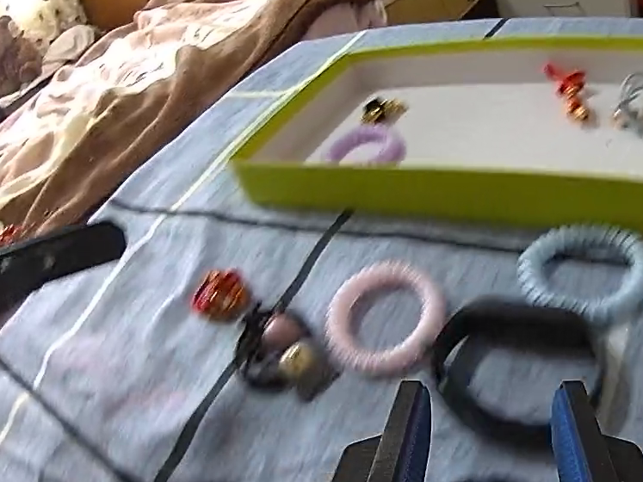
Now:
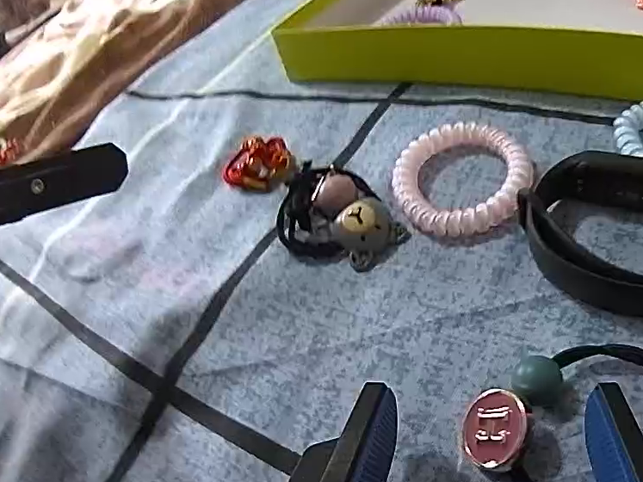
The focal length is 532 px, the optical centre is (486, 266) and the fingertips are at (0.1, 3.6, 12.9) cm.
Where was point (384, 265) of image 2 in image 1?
[321, 398]
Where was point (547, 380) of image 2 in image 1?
out of view
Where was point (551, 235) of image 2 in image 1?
[446, 382]
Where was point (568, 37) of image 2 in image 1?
[481, 178]
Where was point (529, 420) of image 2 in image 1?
out of view
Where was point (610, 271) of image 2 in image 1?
[497, 411]
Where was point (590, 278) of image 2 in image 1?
[480, 417]
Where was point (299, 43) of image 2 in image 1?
[251, 175]
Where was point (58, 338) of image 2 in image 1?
[63, 446]
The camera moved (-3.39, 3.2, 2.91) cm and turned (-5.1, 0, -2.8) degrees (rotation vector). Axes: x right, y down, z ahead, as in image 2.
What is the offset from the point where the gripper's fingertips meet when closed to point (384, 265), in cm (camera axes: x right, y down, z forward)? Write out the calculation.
Same point in image 1: (321, 398)
Lens distortion: too large to triangulate
Depth by eye ≈ 17.4 cm
Right of the camera = (x - centre x) · depth / focal length = (384 - 486) · 17.4 / 532 = -3.3 cm
Down from the camera = (y - centre y) · depth / focal length = (265 - 266) · 17.4 / 532 = 0.0 cm
From the fingertips = (right, down, depth) - fingertips = (-3.3, 0.0, 17.4) - (0.1, 3.6, 12.9) = (-3.4, -3.6, 4.5) cm
Between the fingers? no
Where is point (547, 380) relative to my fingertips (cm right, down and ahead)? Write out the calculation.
Same point in image 1: out of view, so can't triangulate
Depth by eye ≈ 13.0 cm
Right of the camera = (x - centre x) · depth / focal length = (547 - 486) · 13.0 / 532 = 1.5 cm
Down from the camera = (y - centre y) · depth / focal length = (380 - 266) · 13.0 / 532 = 2.8 cm
From the fingertips = (right, down, depth) - fingertips = (1.5, 2.8, 13.0) - (0.1, 3.6, 12.9) = (1.4, -0.8, 0.1) cm
Between the fingers? yes
